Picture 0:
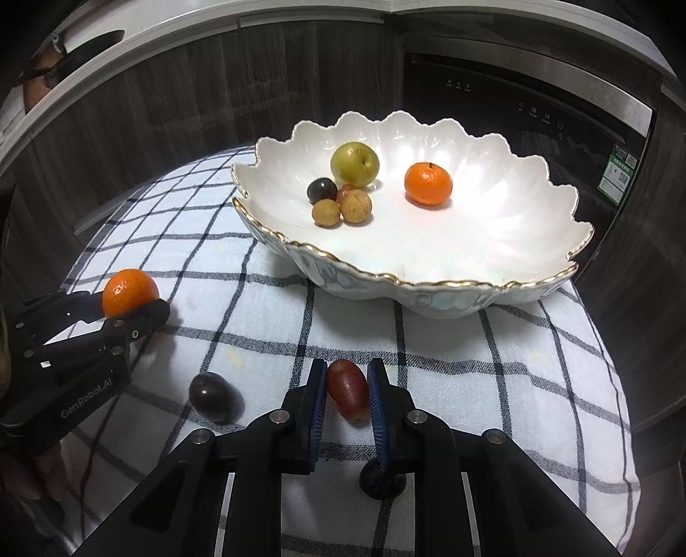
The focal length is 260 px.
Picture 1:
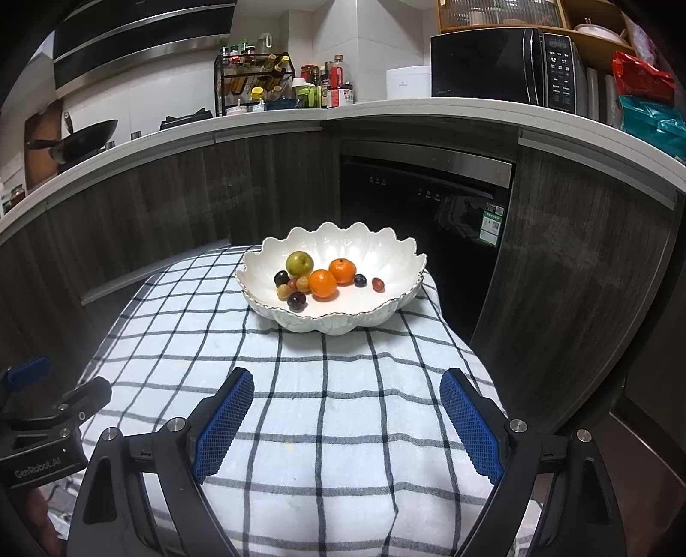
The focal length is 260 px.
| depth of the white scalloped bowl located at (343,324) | 0.293 meters. |
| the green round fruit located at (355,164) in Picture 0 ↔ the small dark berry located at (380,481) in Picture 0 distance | 0.243 meters. |
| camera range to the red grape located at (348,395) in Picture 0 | 0.109 meters. |
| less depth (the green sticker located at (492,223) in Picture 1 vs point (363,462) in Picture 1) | Point (363,462) in Picture 1. |
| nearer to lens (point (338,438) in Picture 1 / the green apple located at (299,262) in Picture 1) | Point (338,438) in Picture 1. |
